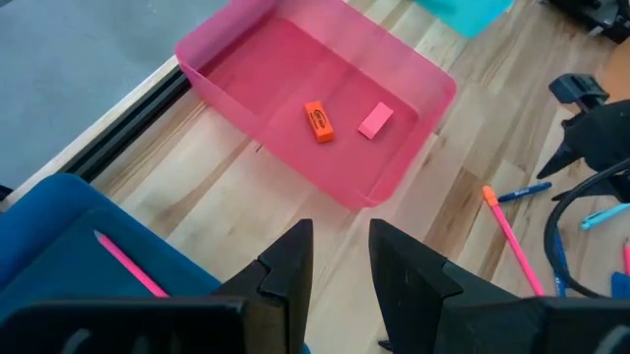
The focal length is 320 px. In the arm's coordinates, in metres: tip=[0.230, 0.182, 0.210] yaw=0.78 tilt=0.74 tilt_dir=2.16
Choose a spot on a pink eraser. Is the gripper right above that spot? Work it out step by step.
Pink eraser: at (379, 116)
Spot straight below the gripper: (290, 281)
Error right in the image ≈ 0.103 m
Error up in the image ≈ 0.195 m
Image right, in the arm's axes = (cos(yaw), sin(yaw)) = (cos(0.78), sin(0.78)) = (0.711, 0.703)
Image up, in the arm's axes = (-sin(yaw), cos(yaw)) = (-0.703, 0.711)
Move = error right * image right + error up * image up = 0.103 * (0.711, 0.703) + 0.195 * (-0.703, 0.711) = (-0.064, 0.211) m
New position = tip + move = (0.230, 0.182) + (-0.064, 0.211) = (0.166, 0.393) m
Distance to move = sqrt((-0.064)^2 + 0.211^2) = 0.220 m
Lined up (within 0.02 m)? 0.220 >= 0.02, so no
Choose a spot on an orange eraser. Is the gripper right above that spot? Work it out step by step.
Orange eraser: at (318, 117)
Spot straight below the gripper: (290, 281)
Error right in the image ≈ 0.027 m
Error up in the image ≈ 0.183 m
Image right, in the arm's axes = (cos(yaw), sin(yaw)) = (cos(0.78), sin(0.78)) = (0.711, 0.703)
Image up, in the arm's axes = (-sin(yaw), cos(yaw)) = (-0.703, 0.711)
Move = error right * image right + error up * image up = 0.027 * (0.711, 0.703) + 0.183 * (-0.703, 0.711) = (-0.109, 0.149) m
New position = tip + move = (0.230, 0.182) + (-0.109, 0.149) = (0.121, 0.331) m
Distance to move = sqrt((-0.109)^2 + 0.149^2) = 0.185 m
Lined up (within 0.02 m)? 0.185 >= 0.02, so no
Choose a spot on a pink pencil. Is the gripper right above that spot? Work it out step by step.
Pink pencil: at (488, 193)
Spot straight below the gripper: (290, 281)
Error right in the image ≈ 0.240 m
Error up in the image ≈ 0.106 m
Image right, in the arm's axes = (cos(yaw), sin(yaw)) = (cos(0.78), sin(0.78)) = (0.711, 0.703)
Image up, in the arm's axes = (-sin(yaw), cos(yaw)) = (-0.703, 0.711)
Move = error right * image right + error up * image up = 0.240 * (0.711, 0.703) + 0.106 * (-0.703, 0.711) = (0.096, 0.244) m
New position = tip + move = (0.230, 0.182) + (0.096, 0.244) = (0.326, 0.426) m
Distance to move = sqrt(0.096^2 + 0.244^2) = 0.262 m
Lined up (within 0.02 m)? 0.262 >= 0.02, so no
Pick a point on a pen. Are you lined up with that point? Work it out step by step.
Pen: at (543, 186)
Spot straight below the gripper: (290, 281)
Error right in the image ≈ 0.323 m
Error up in the image ≈ 0.120 m
Image right, in the arm's axes = (cos(yaw), sin(yaw)) = (cos(0.78), sin(0.78)) = (0.711, 0.703)
Image up, in the arm's axes = (-sin(yaw), cos(yaw)) = (-0.703, 0.711)
Move = error right * image right + error up * image up = 0.323 * (0.711, 0.703) + 0.120 * (-0.703, 0.711) = (0.145, 0.312) m
New position = tip + move = (0.230, 0.182) + (0.145, 0.312) = (0.375, 0.494) m
Distance to move = sqrt(0.145^2 + 0.312^2) = 0.344 m
Lined up (within 0.02 m)? 0.344 >= 0.02, so no
